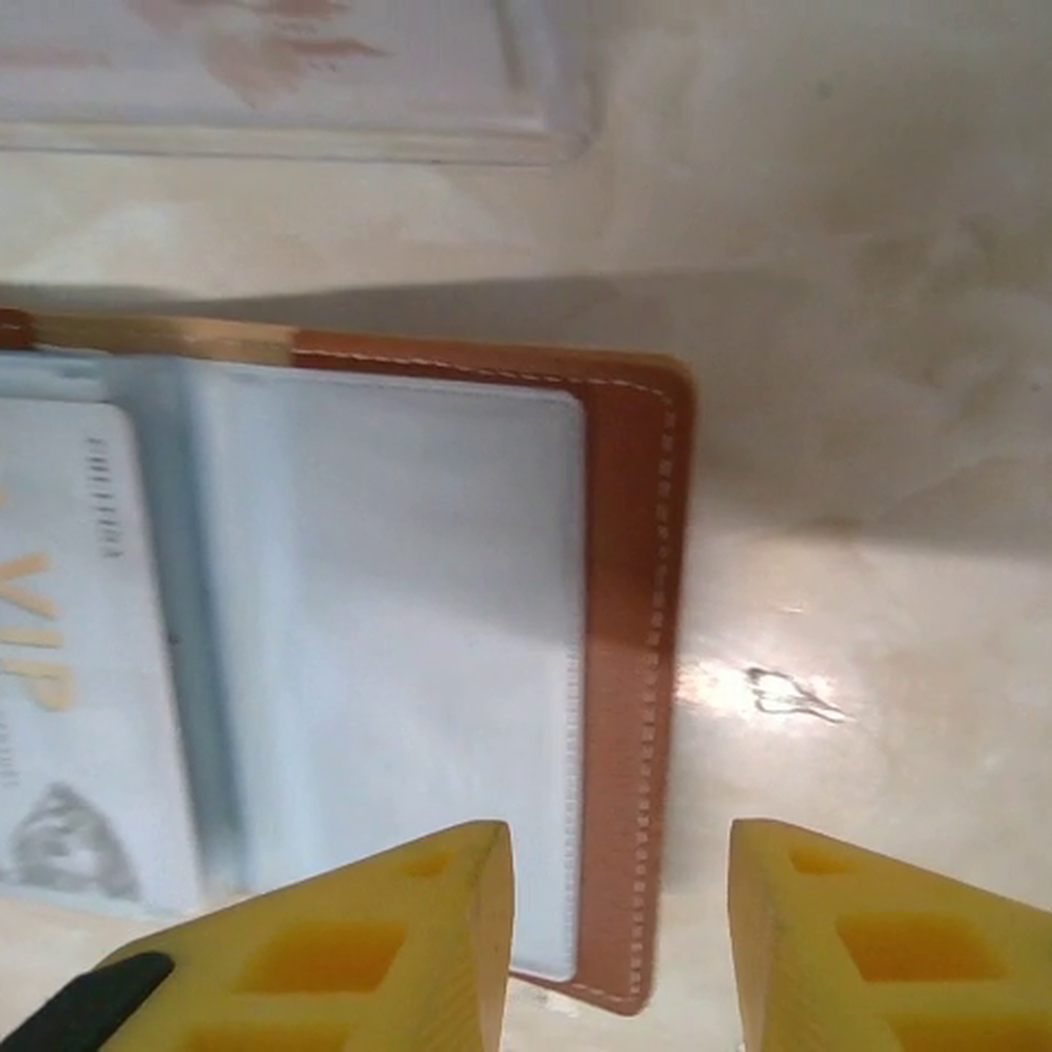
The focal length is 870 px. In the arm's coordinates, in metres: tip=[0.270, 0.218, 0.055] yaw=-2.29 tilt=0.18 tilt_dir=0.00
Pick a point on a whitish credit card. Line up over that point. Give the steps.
Whitish credit card: pixel (49, 746)
Spot straight below the gripper: (643, 738)
Gap right in the picture ≈ -0.096 m
Gap up in the picture ≈ -0.012 m
Picture right, in the arm's axes = (cos(yaw), sin(yaw)) = (cos(-2.29), sin(-2.29)) = (-0.659, -0.752)
Picture up, in the arm's axes = (-sin(yaw), cos(yaw)) = (0.752, -0.659)
Move = gap right × picture right + gap up × picture up = -0.096 × (-0.659, -0.752) + (-0.012) × (0.752, -0.659) = (0.054, 0.080) m
New position = tip + move = (0.270, 0.218) + (0.054, 0.080) = (0.324, 0.298) m
Length of the move = √(0.054² + 0.080²) = 0.097 m
Lined up before moving (within 0.02 m)? 0.097 ≥ 0.02, so no
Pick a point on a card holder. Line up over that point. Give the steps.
Card holder: pixel (419, 538)
Spot straight below the gripper: (643, 738)
Gap right in the picture ≈ -0.031 m
Gap up in the picture ≈ 0.026 m
Picture right, in the arm's axes = (cos(yaw), sin(yaw)) = (cos(-2.29), sin(-2.29)) = (-0.659, -0.752)
Picture up, in the arm's axes = (-sin(yaw), cos(yaw)) = (0.752, -0.659)
Move = gap right × picture right + gap up × picture up = -0.031 × (-0.659, -0.752) + 0.026 × (0.752, -0.659) = (0.040, 0.006) m
New position = tip + move = (0.270, 0.218) + (0.040, 0.006) = (0.310, 0.224) m
Length of the move = √(0.040² + 0.006²) = 0.040 m
Lined up before moving (within 0.02 m)? 0.040 ≥ 0.02, so no
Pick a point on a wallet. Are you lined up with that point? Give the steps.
Wallet: pixel (399, 619)
Spot straight below the gripper: (643, 738)
Gap right in the picture ≈ -0.035 m
Gap up in the picture ≈ 0.013 m
Picture right, in the arm's axes = (cos(yaw), sin(yaw)) = (cos(-2.29), sin(-2.29)) = (-0.659, -0.752)
Picture up, in the arm's axes = (-sin(yaw), cos(yaw)) = (0.752, -0.659)
Move = gap right × picture right + gap up × picture up = -0.035 × (-0.659, -0.752) + 0.013 × (0.752, -0.659) = (0.033, 0.018) m
New position = tip + move = (0.270, 0.218) + (0.033, 0.018) = (0.303, 0.236) m
Length of the move = √(0.033² + 0.018²) = 0.038 m
Lined up (within 0.02 m)? 0.038 ≥ 0.02, so no
